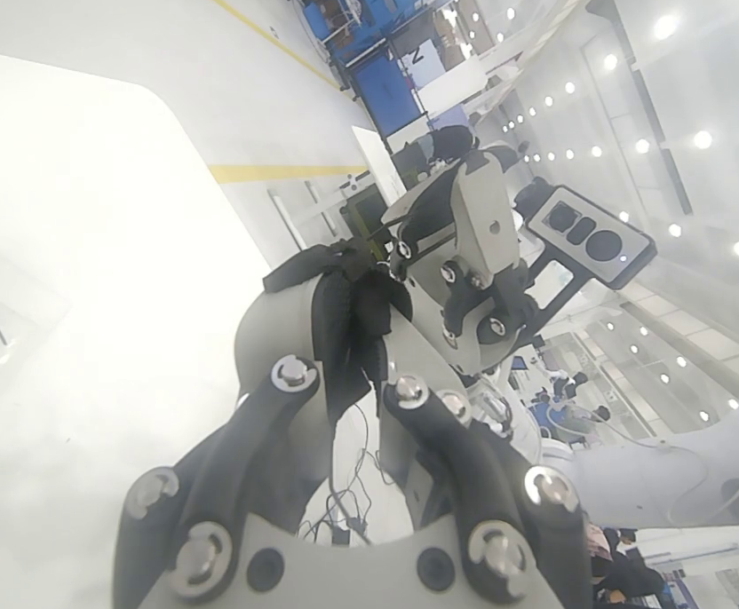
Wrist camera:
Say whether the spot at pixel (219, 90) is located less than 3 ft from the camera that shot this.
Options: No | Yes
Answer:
No
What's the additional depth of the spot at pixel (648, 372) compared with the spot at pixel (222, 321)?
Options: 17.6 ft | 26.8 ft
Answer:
17.6 ft
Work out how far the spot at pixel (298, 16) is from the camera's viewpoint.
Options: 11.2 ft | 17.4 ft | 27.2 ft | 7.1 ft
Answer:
17.4 ft
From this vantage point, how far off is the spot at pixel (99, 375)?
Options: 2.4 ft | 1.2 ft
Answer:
1.2 ft
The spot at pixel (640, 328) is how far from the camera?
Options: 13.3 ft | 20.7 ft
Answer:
20.7 ft
